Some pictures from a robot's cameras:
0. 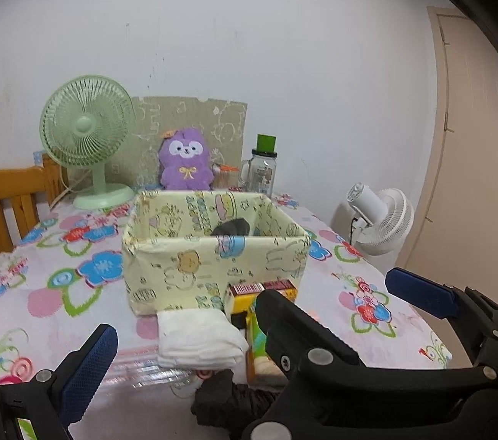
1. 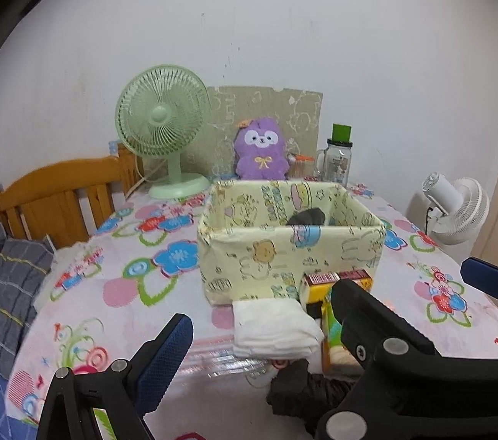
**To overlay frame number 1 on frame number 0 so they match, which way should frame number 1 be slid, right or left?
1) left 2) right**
1

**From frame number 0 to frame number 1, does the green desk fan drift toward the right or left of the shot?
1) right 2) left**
1

